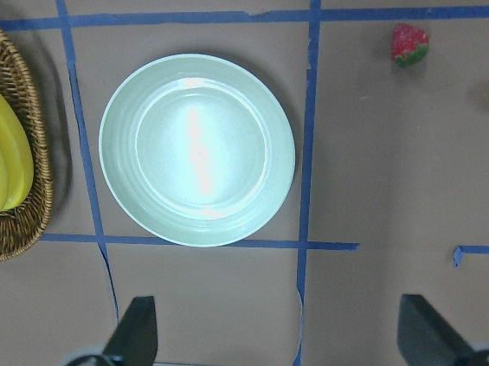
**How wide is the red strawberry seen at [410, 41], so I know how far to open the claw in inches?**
1.2 inches

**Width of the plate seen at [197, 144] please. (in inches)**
7.7 inches

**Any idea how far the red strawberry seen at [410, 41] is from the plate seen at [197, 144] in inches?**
8.5 inches

